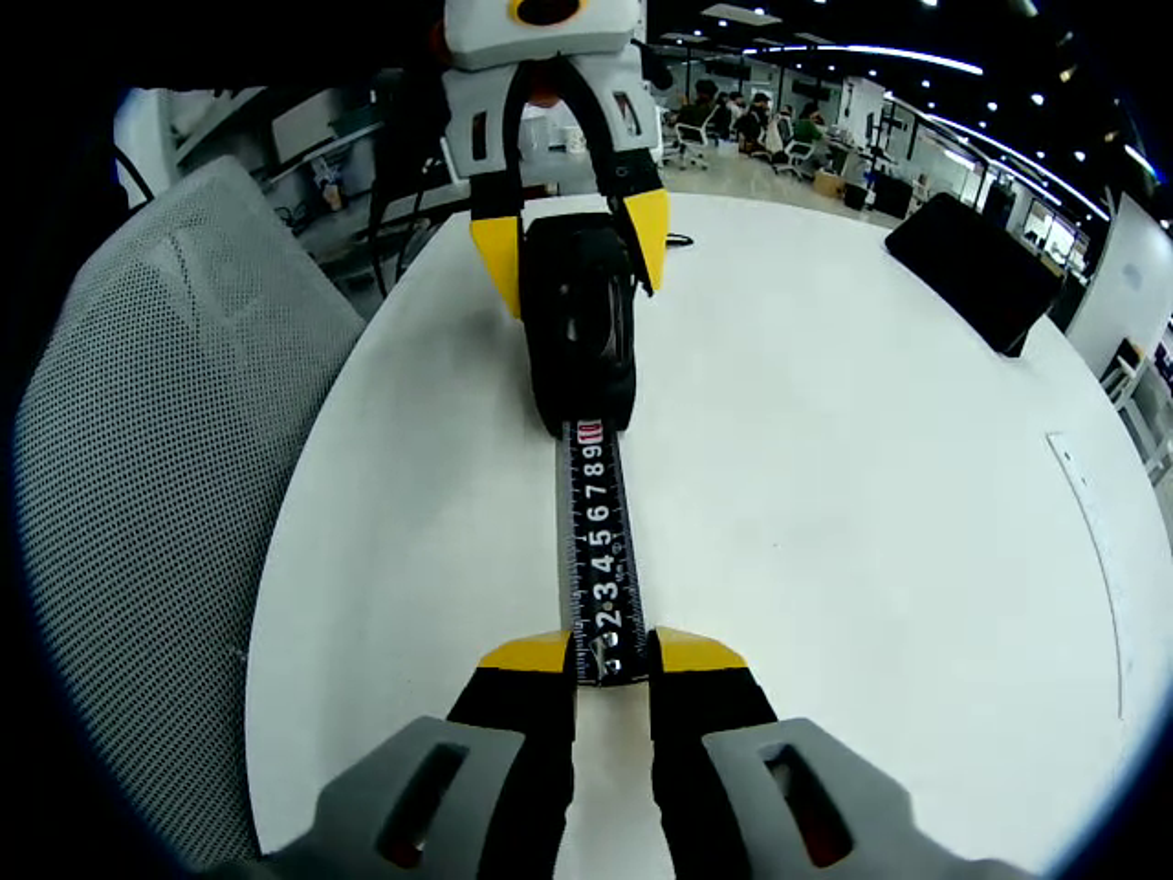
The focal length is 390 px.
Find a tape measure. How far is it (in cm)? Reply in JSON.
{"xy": [609, 631], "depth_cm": 11.0}
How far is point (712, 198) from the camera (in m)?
0.425
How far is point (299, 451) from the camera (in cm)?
19.7
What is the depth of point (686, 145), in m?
3.291
